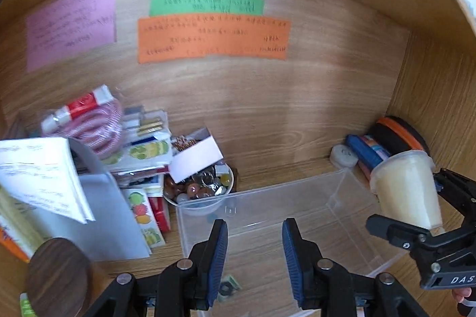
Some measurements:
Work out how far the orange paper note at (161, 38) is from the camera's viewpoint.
approx. 20 cm
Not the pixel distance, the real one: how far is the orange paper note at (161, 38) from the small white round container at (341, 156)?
approx. 40 cm
